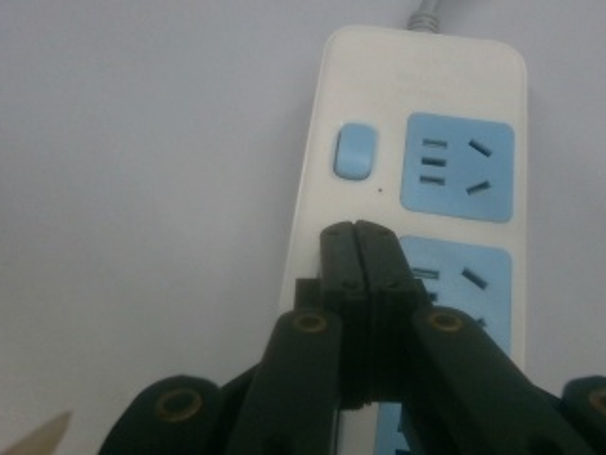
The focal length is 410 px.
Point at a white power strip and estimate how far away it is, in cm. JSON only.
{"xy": [417, 154], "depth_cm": 13.1}
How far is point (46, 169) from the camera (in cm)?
16.4
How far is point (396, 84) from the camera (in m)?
0.139
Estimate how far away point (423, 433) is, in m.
0.068
